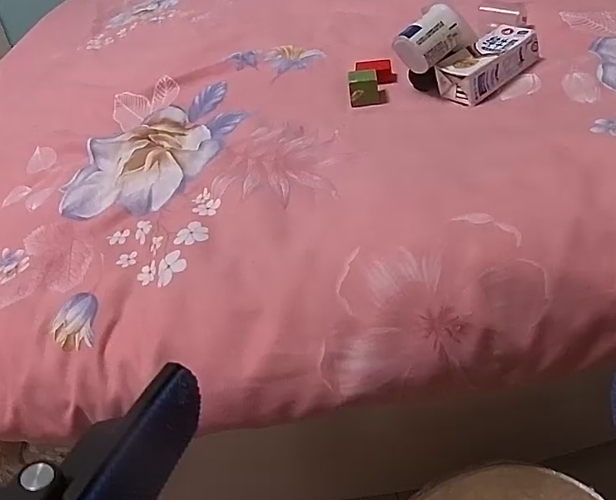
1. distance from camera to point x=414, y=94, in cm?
51.3 cm.
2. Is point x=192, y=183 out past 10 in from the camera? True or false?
True
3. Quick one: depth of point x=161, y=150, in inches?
Point x=161, y=150 sits about 21.2 in away.
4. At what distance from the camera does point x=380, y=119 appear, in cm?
Roughly 48.5 cm.
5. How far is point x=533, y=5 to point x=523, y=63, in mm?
I get 208 mm.
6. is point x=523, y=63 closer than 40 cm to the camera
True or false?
False
